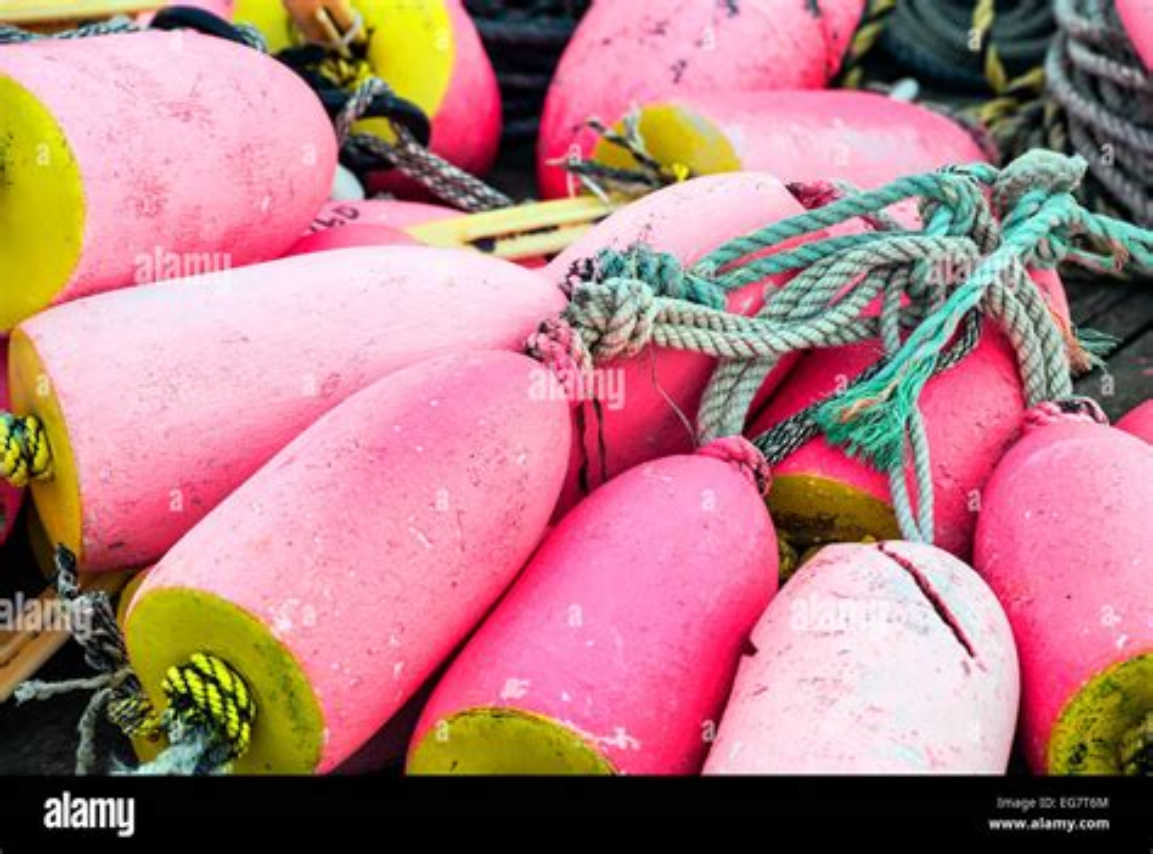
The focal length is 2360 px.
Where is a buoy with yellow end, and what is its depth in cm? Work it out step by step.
Location: (366, 558)
Edge pixels: (147, 767), (550, 378)
Size in pixels = √((550 - 147)² + (767 - 378)²) = 560 px
Physical size ≈ 31.0 cm
Distance from the camera = focal length · physical size / size in pixels = 2360 · 31.0 / 560 = 130.6 cm
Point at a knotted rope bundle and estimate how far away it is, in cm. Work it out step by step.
Location: (840, 302)
Edge pixels: (538, 356), (1151, 254)
Size in pixels = √((1151 - 538)² + (356 - 254)²) = 621 px
Physical size ≈ 40.4 cm
Distance from the camera = focal length · physical size / size in pixels = 2360 · 40.4 / 621 = 153.5 cm
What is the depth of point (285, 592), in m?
1.260
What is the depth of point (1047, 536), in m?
1.387
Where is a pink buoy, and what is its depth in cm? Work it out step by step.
Location: (234, 378)
Edge pixels: (35, 485), (526, 271)
Size in pixels = √((526 - 35)² + (485 - 271)²) = 536 px
Physical size ≈ 32.2 cm
Distance from the camera = focal length · physical size / size in pixels = 2360 · 32.2 / 536 = 141.8 cm
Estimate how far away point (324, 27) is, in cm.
198.7
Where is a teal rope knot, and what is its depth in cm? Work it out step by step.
Location: (653, 276)
Edge pixels: (589, 263), (723, 290)
Size in pixels = √((723 - 589)² + (290 - 263)²) = 137 px
Physical size ≈ 8.7 cm
Distance from the camera = focal length · physical size / size in pixels = 2360 · 8.7 / 137 = 149.9 cm
